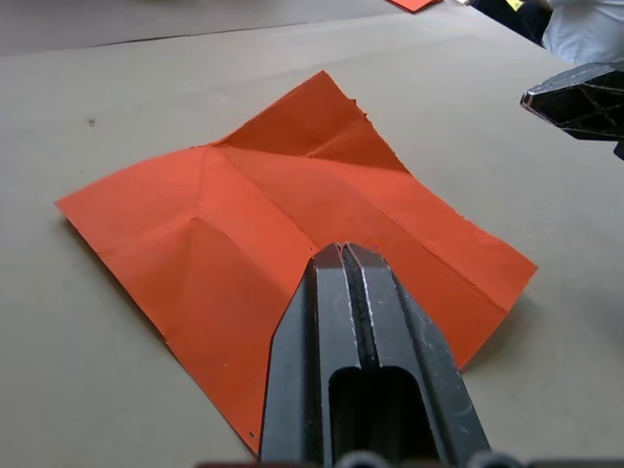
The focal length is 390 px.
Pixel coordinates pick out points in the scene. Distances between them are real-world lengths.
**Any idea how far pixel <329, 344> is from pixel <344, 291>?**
1.2 cm

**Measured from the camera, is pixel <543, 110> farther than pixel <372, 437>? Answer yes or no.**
yes

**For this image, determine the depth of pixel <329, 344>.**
6.0 cm

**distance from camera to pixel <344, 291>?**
6.9 cm

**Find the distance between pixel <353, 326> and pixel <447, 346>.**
1.6 cm

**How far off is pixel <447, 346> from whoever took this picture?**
6.4 cm

